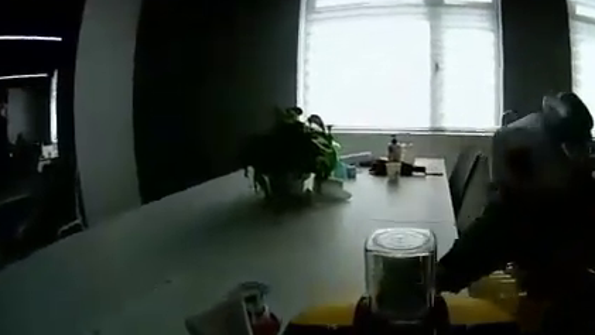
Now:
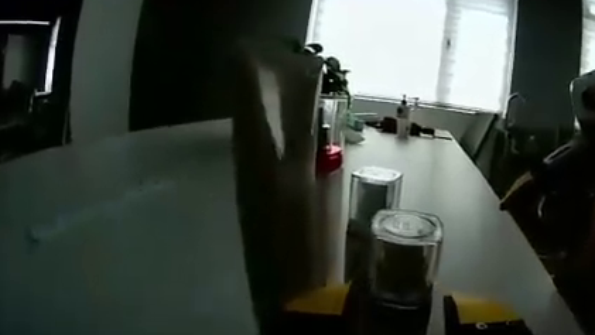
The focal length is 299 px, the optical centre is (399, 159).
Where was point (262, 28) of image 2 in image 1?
[253, 72]
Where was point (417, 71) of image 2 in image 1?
[410, 98]
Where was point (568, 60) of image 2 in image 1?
[559, 67]
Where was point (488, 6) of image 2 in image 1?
[472, 23]
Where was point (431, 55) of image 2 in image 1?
[421, 81]
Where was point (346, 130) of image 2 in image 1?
[336, 188]
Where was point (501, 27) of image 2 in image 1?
[487, 43]
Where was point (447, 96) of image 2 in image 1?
[441, 121]
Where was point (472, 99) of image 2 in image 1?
[467, 120]
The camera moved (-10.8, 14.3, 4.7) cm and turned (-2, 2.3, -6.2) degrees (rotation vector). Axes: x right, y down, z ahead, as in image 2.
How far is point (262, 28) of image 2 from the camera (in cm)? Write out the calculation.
Match in image 1: (253, 72)
Lens distortion: too large to triangulate
Depth ≈ 236.4 cm
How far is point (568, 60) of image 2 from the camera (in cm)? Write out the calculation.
Match in image 1: (559, 67)
Lens distortion: too large to triangulate
Depth ≈ 219.2 cm
